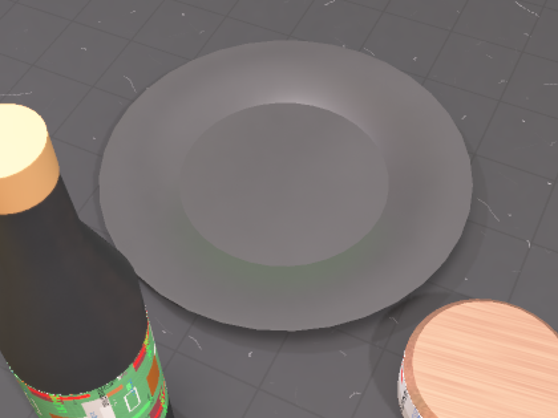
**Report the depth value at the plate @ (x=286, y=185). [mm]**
533 mm

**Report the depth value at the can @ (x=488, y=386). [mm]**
418 mm

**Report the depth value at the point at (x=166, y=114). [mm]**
559 mm

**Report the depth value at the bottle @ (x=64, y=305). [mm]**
297 mm

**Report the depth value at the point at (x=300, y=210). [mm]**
521 mm

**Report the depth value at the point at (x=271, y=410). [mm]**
448 mm

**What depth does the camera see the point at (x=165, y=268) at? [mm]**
486 mm

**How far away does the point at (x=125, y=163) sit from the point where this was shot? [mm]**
533 mm

